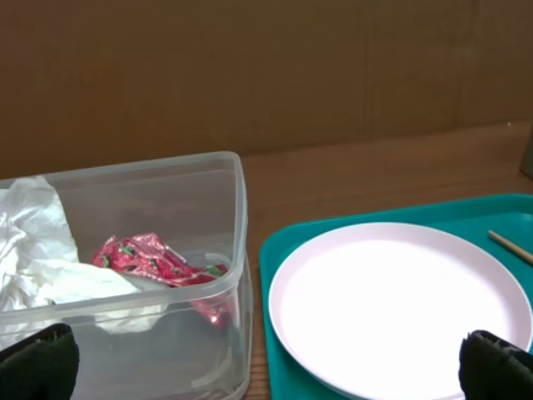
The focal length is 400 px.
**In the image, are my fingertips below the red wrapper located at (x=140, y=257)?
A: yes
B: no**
A

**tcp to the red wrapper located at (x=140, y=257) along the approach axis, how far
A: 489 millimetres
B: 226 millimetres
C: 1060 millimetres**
B

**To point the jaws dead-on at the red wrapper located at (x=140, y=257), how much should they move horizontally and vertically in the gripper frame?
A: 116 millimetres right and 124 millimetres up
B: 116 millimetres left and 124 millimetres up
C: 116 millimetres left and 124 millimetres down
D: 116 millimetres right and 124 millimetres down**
C

